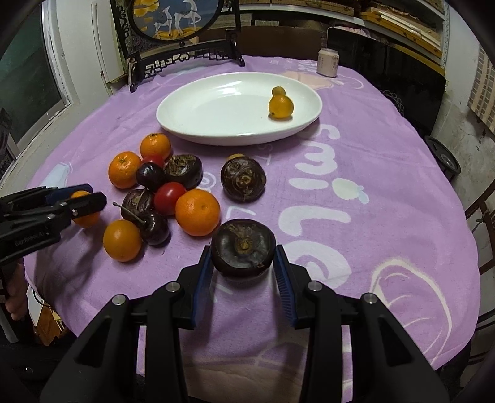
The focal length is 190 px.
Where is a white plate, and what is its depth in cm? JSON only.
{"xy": [222, 109], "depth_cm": 28.3}
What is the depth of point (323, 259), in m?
0.139
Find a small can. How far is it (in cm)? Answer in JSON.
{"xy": [327, 66], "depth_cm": 41.6}
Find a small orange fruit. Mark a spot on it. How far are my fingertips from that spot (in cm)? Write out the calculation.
Where the fingertips would meet: pixel (247, 255), depth ~ 12.9 cm
Small orange fruit: pixel (196, 209), depth ~ 14.3 cm
Forward = object depth - fingertip depth = 14.3 - 12.9 = 1.4 cm
Right of the fingertips ~ -3.8 cm
Down from the fingertips ~ -3.2 cm
Straight-line distance = sqrt(forward**2 + right**2 + down**2) = sqrt(1.4**2 + (-3.8)**2 + (-3.2)**2) = 5.2 cm
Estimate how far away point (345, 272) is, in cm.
12.9
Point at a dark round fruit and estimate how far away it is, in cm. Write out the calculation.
Position in the image: (243, 244)
Opposite edges: (211, 248), (275, 248)
Size in the image = 275 - 211 = 64 px
Physical size ~ 3.7 cm
Depth = focal length * physical size / size in the image = 190 * 3.7 / 64 = 11.0 cm
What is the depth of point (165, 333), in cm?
4.8
